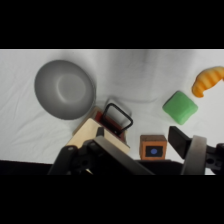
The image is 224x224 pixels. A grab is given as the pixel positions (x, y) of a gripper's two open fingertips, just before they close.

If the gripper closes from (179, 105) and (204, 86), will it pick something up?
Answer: No

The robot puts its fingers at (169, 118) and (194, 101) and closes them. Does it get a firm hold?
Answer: Yes

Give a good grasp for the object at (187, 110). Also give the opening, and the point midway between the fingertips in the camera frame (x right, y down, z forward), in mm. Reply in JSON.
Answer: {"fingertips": [[167, 116], [192, 99]], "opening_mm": 90, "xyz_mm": [221, -18, 398]}

